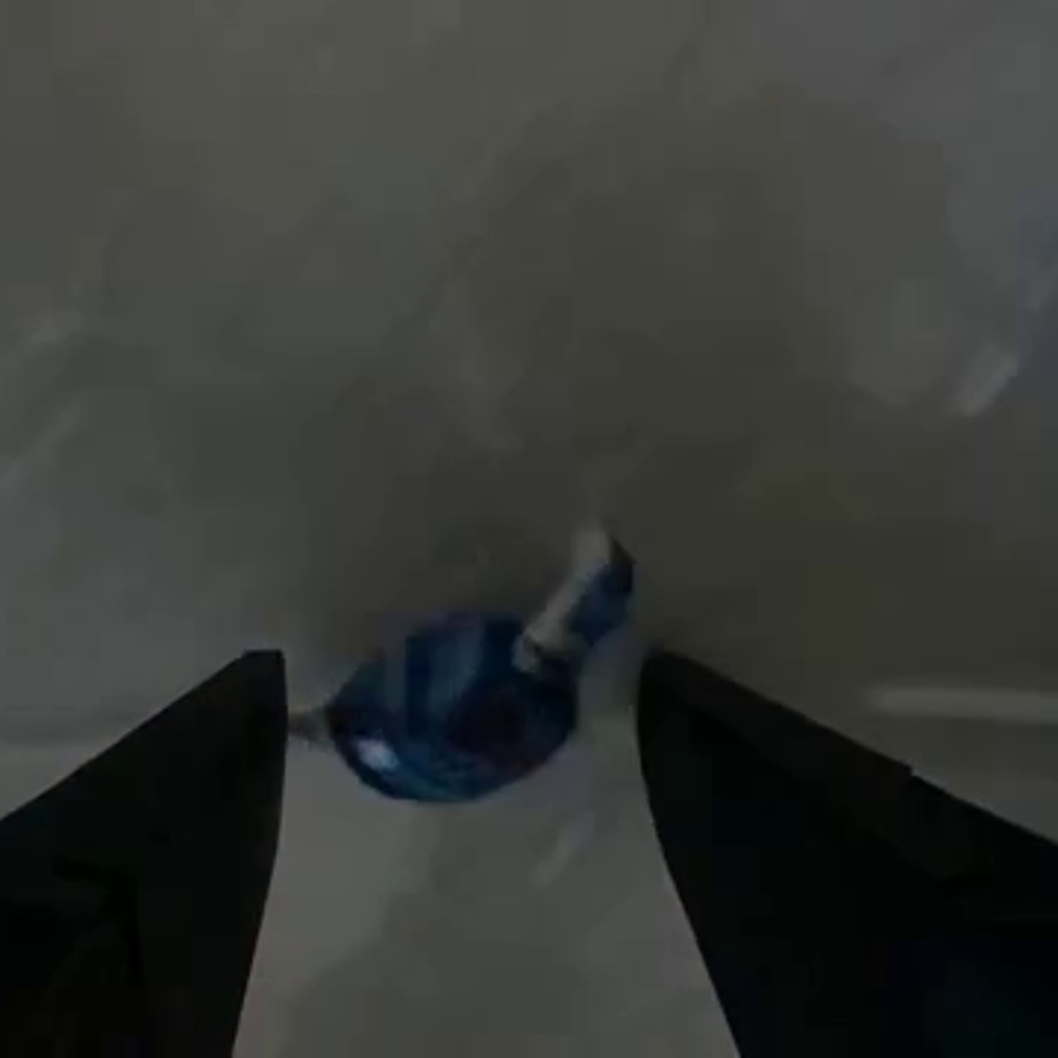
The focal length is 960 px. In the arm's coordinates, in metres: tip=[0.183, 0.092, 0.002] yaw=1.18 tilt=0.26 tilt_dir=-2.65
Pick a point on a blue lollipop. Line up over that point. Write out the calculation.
Blue lollipop: at (454, 706)
Spot straight below the gripper: (477, 704)
Error right in the picture ≈ -0.001 m
Error up in the picture ≈ 0.001 m
Picture right, in the arm's axes = (cos(yaw), sin(yaw)) = (cos(1.18), sin(1.18)) = (0.381, 0.925)
Picture up, in the arm's axes = (-sin(yaw), cos(yaw)) = (-0.925, 0.381)
Move = error right * picture right + error up * picture up = -0.001 * (0.381, 0.925) + 0.001 * (-0.925, 0.381) = (-0.001, -0.001) m
Goal = tip + move = (0.183, 0.092) + (-0.001, -0.001) = (0.182, 0.091) m
Length of the move = sqrt((-0.001)^2 + (-0.001)^2) = 0.001 m
Lined up already (within 0.02 m)? 0.001 < 0.02, so yes
